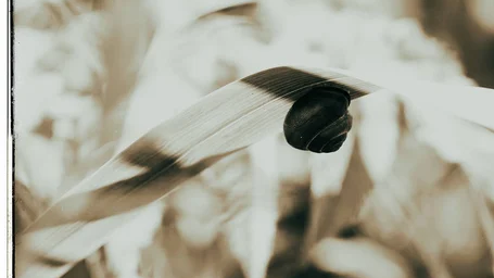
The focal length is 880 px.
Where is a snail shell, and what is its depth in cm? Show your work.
Pixel: (319, 121)
Edges: (290, 144), (349, 96)
Apparent size = √((349 - 290)² + (144 - 96)²) = 76 px
Real size ≈ 2.1 cm
Depth = focal length · real size / apparent size = 880 · 2.1 / 76 = 24.3 cm
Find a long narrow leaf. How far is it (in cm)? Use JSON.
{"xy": [224, 137], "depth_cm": 24.0}
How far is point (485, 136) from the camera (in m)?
0.24
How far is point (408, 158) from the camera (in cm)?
24.0
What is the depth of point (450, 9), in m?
0.24
